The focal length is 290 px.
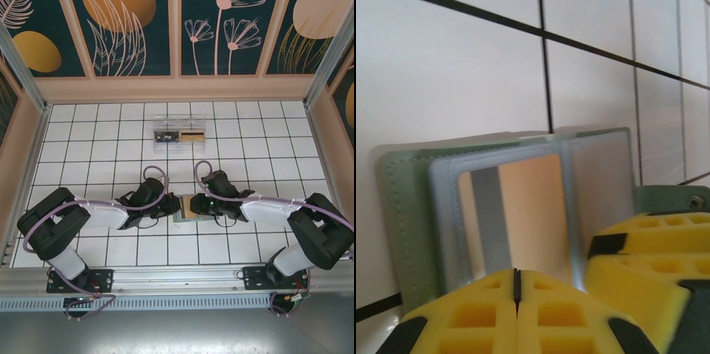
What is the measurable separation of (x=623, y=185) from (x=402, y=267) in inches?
5.48

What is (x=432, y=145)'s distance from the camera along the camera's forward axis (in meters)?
0.099

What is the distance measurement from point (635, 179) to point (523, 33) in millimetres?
132

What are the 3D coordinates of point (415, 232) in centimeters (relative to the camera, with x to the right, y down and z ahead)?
(-3.9, 1.8, 9.3)

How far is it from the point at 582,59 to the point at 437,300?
145 mm

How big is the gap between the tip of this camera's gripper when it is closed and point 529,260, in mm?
30

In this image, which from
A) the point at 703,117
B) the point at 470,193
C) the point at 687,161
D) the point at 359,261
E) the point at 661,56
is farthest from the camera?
the point at 703,117

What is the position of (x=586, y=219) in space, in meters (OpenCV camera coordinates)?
(0.027, 0.022, 0.153)

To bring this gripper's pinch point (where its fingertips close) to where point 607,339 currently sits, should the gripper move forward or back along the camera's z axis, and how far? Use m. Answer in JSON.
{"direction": "back", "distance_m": 0.036}

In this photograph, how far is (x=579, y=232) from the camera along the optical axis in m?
0.148

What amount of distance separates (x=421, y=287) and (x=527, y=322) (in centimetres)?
4.8

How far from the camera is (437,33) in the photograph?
0.330 ft

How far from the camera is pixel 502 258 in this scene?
0.368 ft

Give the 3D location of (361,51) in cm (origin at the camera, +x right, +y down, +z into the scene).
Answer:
(-5.1, -3.7, 8.3)

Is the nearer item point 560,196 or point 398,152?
point 398,152

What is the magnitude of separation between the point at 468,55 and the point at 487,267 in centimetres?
8.1

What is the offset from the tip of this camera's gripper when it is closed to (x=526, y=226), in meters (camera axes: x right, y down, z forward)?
(0.002, -0.014, 0.028)

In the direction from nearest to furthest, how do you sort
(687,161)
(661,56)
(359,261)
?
(359,261), (661,56), (687,161)

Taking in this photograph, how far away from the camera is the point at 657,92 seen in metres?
0.244

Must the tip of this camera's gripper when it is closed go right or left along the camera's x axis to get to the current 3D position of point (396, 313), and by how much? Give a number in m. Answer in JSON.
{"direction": "left", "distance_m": 0.038}

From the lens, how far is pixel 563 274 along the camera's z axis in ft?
0.456

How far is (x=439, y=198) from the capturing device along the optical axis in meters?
0.094

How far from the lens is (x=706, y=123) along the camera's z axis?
351mm

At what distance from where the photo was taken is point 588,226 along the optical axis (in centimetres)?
15.5

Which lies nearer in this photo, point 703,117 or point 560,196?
point 560,196

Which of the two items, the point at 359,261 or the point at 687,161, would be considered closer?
the point at 359,261
